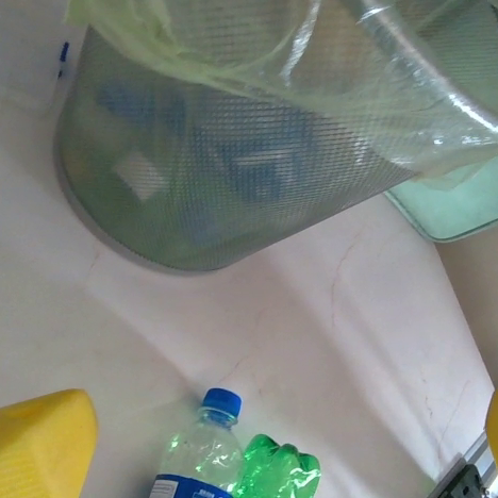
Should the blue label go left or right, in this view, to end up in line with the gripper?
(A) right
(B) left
A

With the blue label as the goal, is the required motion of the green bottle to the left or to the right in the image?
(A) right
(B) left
B

